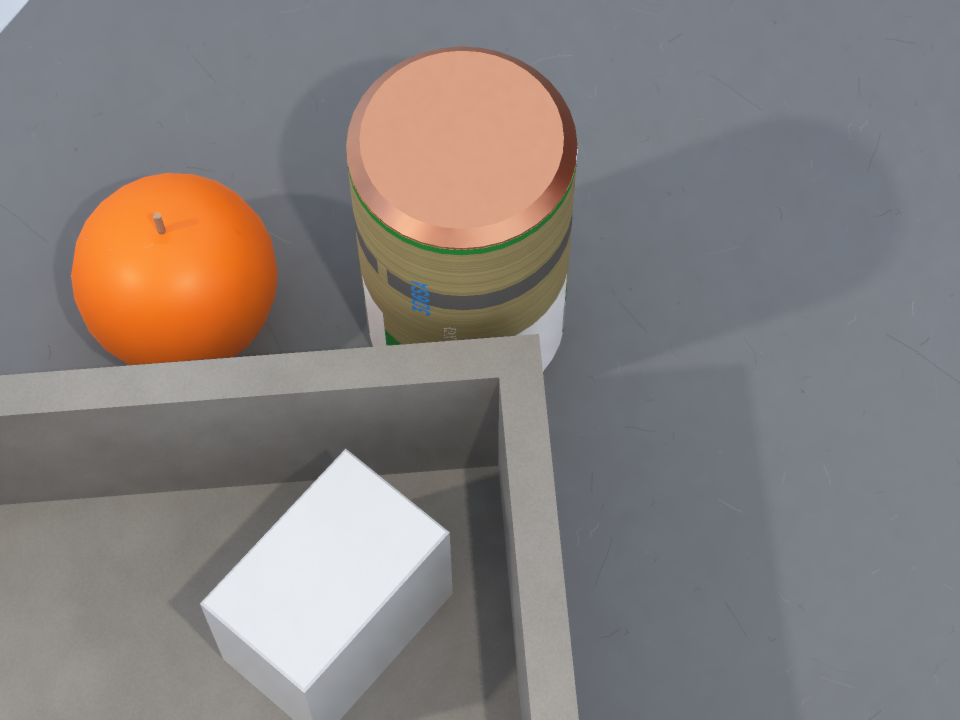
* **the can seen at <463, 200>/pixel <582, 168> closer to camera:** can seen at <463, 200>
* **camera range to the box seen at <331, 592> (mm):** 600
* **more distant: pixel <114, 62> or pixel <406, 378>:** pixel <114, 62>
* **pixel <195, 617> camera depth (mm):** 659
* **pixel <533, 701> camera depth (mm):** 574
